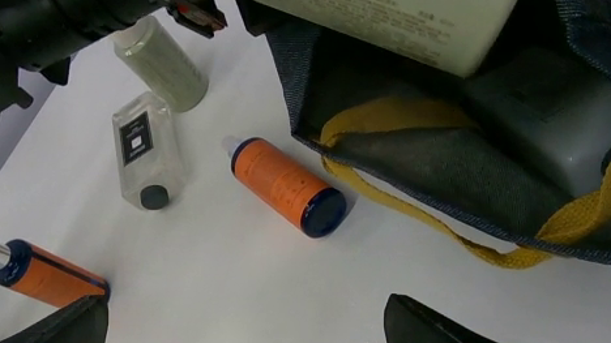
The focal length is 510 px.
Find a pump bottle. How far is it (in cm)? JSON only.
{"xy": [51, 278], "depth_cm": 58.0}
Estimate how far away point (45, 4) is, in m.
0.272
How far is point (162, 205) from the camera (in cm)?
66.1
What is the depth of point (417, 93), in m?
0.285
